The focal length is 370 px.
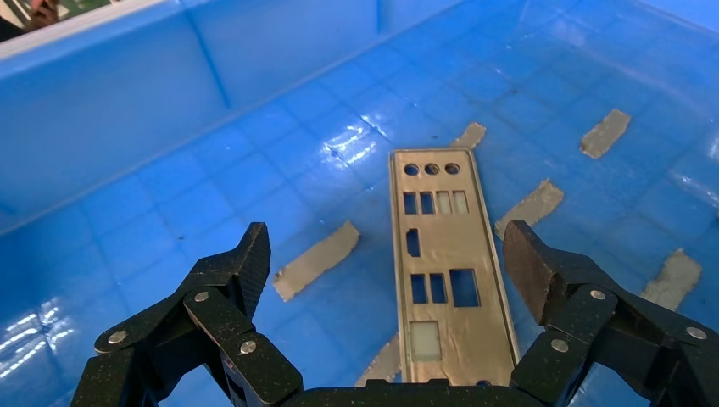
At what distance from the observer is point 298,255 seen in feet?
0.783

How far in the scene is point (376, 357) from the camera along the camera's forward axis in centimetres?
20.1

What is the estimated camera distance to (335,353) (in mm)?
204

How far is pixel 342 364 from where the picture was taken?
0.660ft
